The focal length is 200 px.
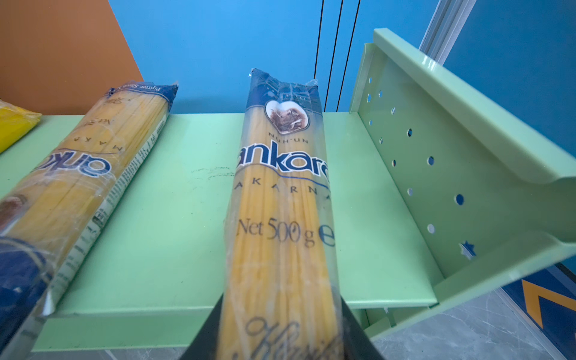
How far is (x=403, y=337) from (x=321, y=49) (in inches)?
19.80

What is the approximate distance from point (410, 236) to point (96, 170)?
0.23 m

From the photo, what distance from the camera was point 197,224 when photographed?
0.486 feet

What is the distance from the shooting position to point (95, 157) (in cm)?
14.9

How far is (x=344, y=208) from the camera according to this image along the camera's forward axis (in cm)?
15.8

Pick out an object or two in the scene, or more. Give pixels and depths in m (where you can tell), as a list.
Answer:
- perforated side panel (405, 156): 0.160 m
- blue-and-yellow clear ankara spaghetti bag (280, 187)
- light green two-tier shelf (174, 218): 0.152 m

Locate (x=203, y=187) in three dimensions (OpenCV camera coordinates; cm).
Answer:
(-6.6, 0.9, 17.2)

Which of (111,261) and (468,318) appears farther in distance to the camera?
(468,318)

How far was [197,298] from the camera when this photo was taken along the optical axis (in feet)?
0.38

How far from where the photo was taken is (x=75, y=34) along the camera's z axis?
11.19 inches

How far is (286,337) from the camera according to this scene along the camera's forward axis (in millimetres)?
60

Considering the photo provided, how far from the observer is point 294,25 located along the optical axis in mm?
360

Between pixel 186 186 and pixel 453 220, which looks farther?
pixel 186 186

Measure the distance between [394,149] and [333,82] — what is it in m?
0.33

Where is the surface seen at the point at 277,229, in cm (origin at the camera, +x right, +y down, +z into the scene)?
(-0.2, 2.0, 8.1)

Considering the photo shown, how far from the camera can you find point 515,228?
3.37 inches

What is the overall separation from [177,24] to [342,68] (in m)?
0.32

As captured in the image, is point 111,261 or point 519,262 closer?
point 519,262
